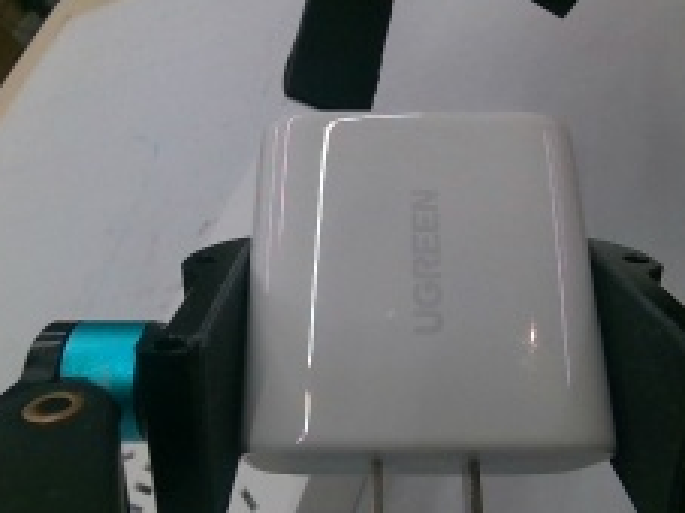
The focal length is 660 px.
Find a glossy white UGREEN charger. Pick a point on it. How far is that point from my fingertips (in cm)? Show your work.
Where the fingertips would meet: pixel (412, 327), depth ≈ 11.4 cm
Glossy white UGREEN charger: pixel (430, 366), depth ≈ 8.5 cm
Forward = object depth − fingertip depth = 8.5 − 11.4 = -2.9 cm
Right of the fingertips ≈ 0.0 cm
Down from the fingertips ≈ 0.3 cm
Straight-line distance = √(forward² + right² + down²) = √((-2.9)² + 0.0² + 0.3²) = 2.9 cm
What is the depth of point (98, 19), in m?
0.54
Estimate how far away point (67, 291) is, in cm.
33.3
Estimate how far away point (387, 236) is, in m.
0.09
